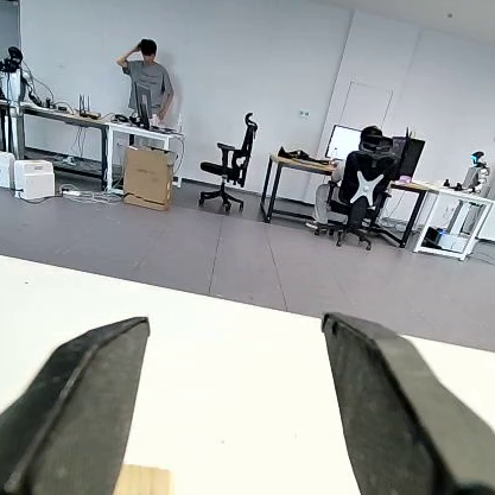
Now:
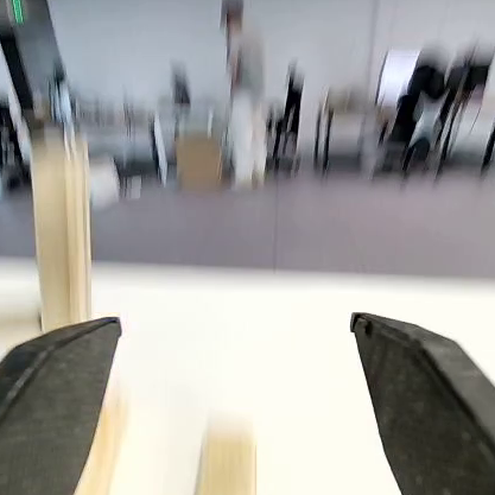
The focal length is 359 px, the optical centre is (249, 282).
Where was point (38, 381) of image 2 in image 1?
on the gripper
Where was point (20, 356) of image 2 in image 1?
on the gripper
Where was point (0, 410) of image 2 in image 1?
on the gripper
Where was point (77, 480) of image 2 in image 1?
on the gripper
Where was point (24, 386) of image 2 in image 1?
on the gripper
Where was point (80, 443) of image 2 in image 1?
on the gripper
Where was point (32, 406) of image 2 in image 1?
on the gripper
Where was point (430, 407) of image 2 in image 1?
on the gripper
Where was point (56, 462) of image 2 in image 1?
on the gripper
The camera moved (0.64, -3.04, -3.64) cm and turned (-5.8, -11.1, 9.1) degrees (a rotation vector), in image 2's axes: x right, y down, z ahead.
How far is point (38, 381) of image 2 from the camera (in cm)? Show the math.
Same point in image 1: it moves with the camera, so can't triangulate
Depth ≈ 6.3 cm
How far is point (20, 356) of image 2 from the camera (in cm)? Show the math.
Same point in image 1: it moves with the camera, so can't triangulate
Depth ≈ 6.7 cm
